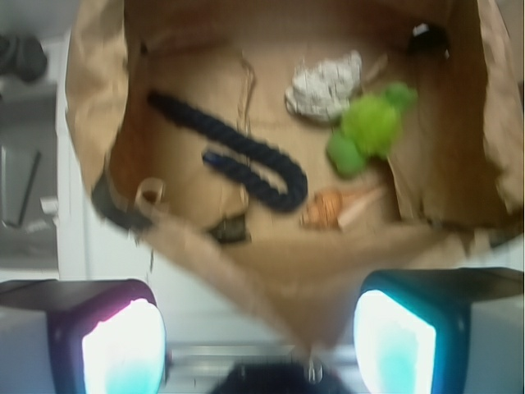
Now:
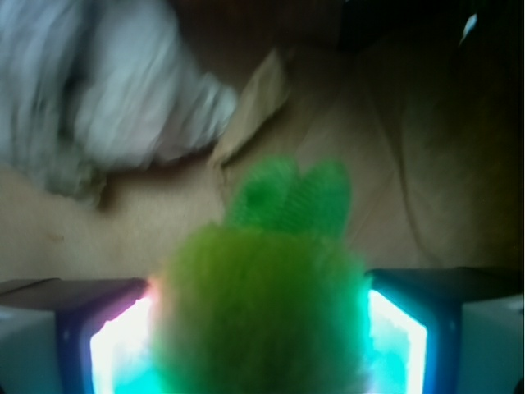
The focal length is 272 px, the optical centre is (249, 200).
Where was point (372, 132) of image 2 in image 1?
[411, 85]
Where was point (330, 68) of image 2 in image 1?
[400, 60]
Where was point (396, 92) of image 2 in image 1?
[422, 72]
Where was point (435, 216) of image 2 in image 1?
[428, 115]
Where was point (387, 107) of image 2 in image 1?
[418, 77]
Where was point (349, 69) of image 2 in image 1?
[407, 61]
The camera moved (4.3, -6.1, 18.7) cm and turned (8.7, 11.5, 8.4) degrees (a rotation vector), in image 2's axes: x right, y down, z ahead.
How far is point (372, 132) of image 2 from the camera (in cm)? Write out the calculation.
In image 1: (411, 85)
Lens distortion: too large to triangulate
Estimated depth: about 8.4 cm
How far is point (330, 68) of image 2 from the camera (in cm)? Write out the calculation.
In image 1: (400, 60)
Lens distortion: too large to triangulate
Estimated depth: about 8.6 cm
